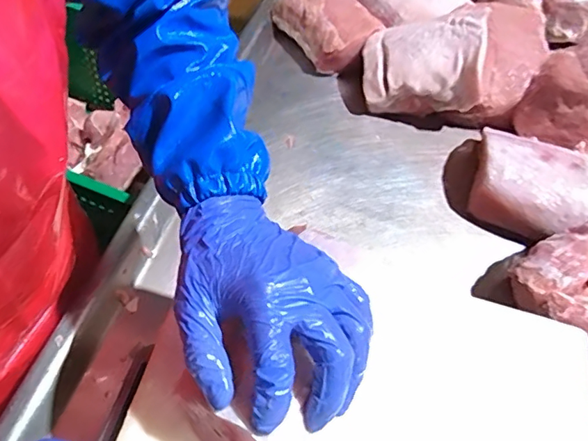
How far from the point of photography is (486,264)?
0.61 m

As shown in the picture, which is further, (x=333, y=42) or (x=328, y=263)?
(x=333, y=42)

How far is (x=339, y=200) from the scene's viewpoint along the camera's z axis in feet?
2.08

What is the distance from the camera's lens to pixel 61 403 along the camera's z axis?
1.480 ft

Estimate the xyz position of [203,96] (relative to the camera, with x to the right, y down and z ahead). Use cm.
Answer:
(-6.2, -8.4, 33.8)

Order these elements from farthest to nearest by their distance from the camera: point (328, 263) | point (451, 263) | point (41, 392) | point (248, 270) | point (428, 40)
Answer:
point (428, 40) → point (451, 263) → point (41, 392) → point (328, 263) → point (248, 270)

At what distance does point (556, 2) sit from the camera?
0.80m

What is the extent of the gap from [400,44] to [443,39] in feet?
0.16

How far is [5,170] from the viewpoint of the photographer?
0.23m

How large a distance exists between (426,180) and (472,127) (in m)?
0.11

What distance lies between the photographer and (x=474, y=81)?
645 mm

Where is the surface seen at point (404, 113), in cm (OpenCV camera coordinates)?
(14.1, -14.3, 70.7)

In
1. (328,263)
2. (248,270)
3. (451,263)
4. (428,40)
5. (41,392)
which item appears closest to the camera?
(248,270)

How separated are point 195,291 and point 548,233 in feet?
1.48

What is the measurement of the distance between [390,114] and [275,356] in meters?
0.51

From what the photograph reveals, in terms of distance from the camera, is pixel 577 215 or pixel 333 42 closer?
pixel 577 215

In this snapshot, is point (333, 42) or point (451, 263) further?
point (333, 42)

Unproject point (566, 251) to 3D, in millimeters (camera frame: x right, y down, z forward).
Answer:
(261, 31, 554)

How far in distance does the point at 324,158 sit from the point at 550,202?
251 millimetres

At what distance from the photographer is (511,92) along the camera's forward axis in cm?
69.1

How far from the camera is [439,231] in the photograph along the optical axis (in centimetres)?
62.7

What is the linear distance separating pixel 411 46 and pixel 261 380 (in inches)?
21.29

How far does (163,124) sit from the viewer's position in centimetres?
33.3
